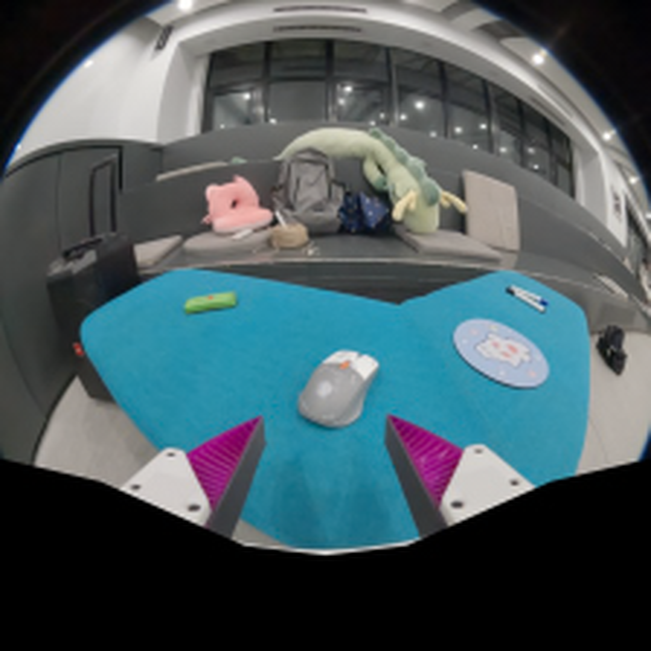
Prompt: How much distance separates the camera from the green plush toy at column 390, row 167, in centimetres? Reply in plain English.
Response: From where the picture was taken, the green plush toy at column 390, row 167 is about 102.8 centimetres away.

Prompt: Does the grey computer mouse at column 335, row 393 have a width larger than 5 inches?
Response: nope

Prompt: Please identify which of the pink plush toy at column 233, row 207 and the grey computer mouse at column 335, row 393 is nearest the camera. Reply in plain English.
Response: Out of the pink plush toy at column 233, row 207 and the grey computer mouse at column 335, row 393, closest to the camera is the grey computer mouse.

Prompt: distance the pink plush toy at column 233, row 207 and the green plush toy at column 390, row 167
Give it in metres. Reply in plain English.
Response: A string stretched from the pink plush toy at column 233, row 207 to the green plush toy at column 390, row 167 would measure 0.799 metres.

